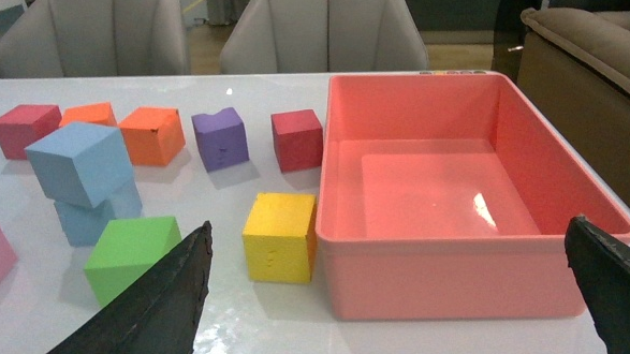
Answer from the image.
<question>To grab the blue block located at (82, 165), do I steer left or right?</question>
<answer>Left.</answer>
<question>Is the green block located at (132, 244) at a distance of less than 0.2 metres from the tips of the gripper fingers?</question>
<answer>No.</answer>
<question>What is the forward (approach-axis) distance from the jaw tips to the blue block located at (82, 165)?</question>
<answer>About 25.9 centimetres.</answer>
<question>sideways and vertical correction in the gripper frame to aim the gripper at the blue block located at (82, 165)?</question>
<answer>25.2 centimetres to the left and 15.8 centimetres down.</answer>
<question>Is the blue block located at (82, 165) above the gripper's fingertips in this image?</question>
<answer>Yes.</answer>
